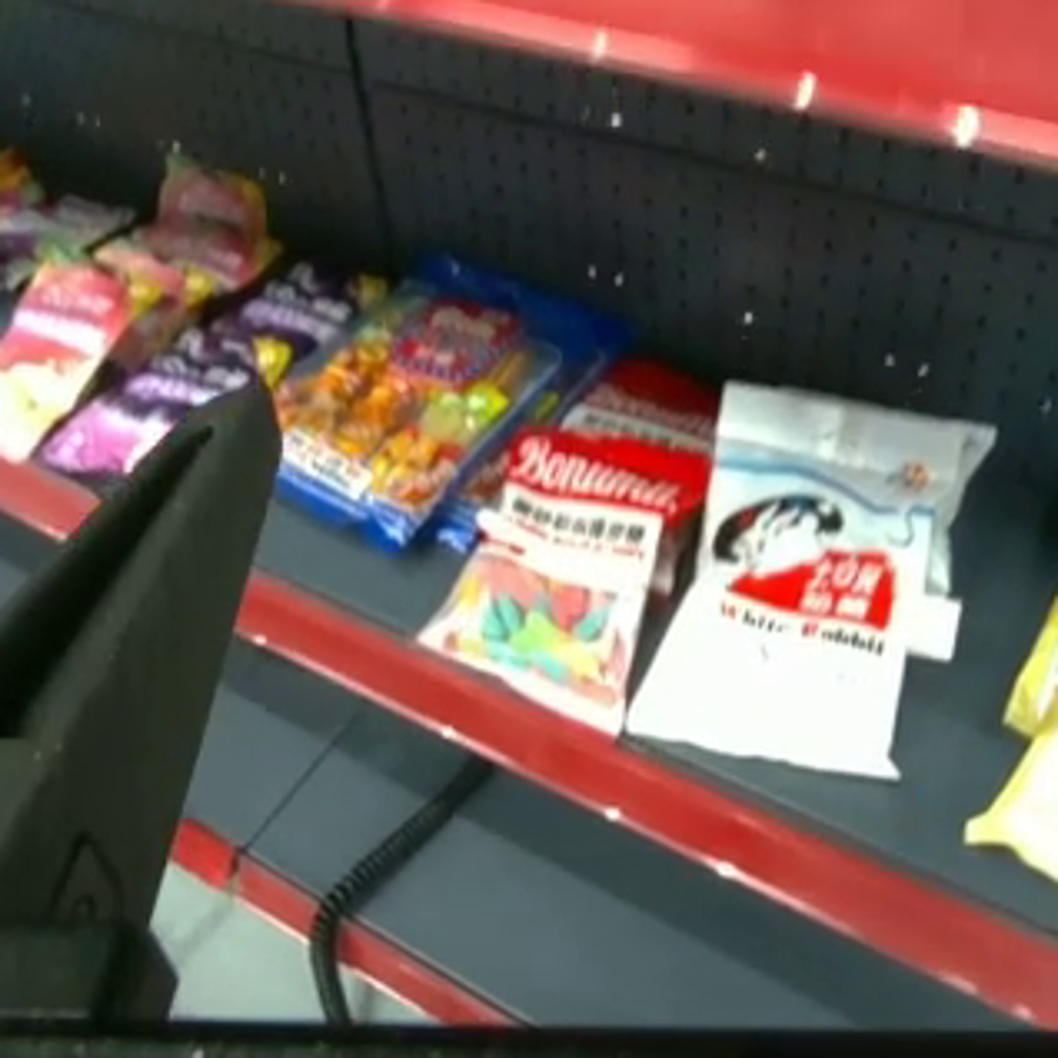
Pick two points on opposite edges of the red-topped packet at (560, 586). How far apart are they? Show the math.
True size ~ 16.6 cm
Edge pixels: (516, 688), (625, 438)
Size in pixels = sqrt((625 - 516)**2 + (688 - 438)**2) = 273 px
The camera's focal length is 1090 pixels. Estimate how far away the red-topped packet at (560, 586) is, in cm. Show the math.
Depth = focal length * true size / size in pixels = 1090 * 16.6 / 273 = 66.3 cm
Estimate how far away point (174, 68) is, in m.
0.85
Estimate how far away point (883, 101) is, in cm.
25.9
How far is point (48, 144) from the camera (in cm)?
100.6
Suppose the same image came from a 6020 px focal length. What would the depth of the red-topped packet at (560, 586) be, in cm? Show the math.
Depth = focal length * true size / size in pixels = 6020 * 16.6 / 273 = 366.1 cm
